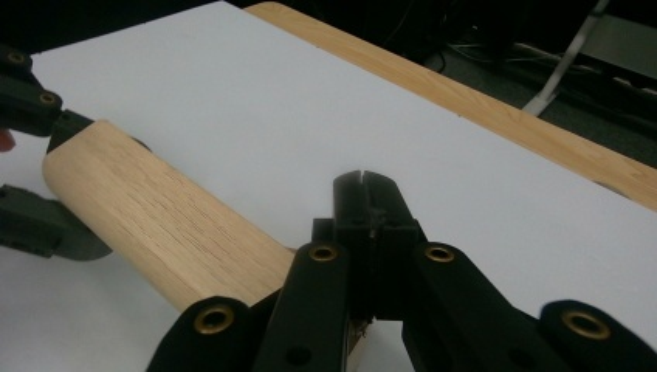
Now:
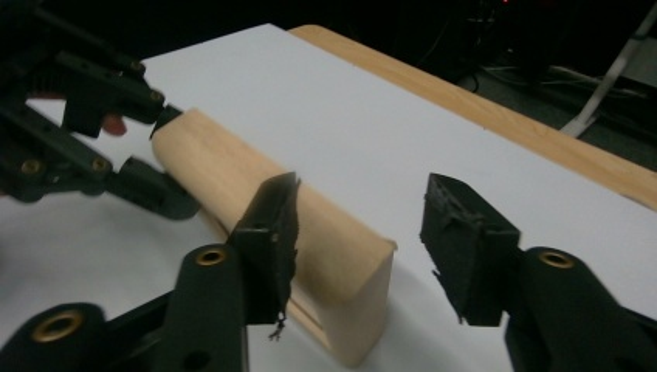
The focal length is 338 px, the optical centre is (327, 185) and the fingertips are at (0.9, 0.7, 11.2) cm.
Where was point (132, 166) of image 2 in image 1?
[5, 199]
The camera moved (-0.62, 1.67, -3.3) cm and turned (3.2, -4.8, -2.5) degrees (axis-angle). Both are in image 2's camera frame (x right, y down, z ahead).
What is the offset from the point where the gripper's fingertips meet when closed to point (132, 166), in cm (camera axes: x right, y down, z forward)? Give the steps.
In image 1: (5, 199)
Lens distortion: small
Without the rotation = (5, 199) rotated by (-3.2, 4.8, 2.5) degrees = (54, 204)
Shift in x = 54 - 132 = -78 px
Pixels from centre = 54 - 327 = -273 px
Depth = (focal length * move right - pixels from centre * move ahead) / shift = (338 * (-0.62) - (-273) * (-3.3)) / (-78) = (-209.56 - 900.9) / (-78) = -1110.46 / (-78) = 14.2 cm
Right of the camera = (x - centre x) * depth / focal length = (132 - 327) * 14.2 / 338 = -8.2 cm
Down from the camera = (y - centre y) * depth / focal length = (166 - 185) * 14.2 / 338 = -0.8 cm
From the fingertips = (right, down, depth) - fingertips = (-8.2, -0.8, 14.2) - (0.9, 0.7, 11.2) = (-9.1, -1.5, 3.0) cm
Between the fingers? no
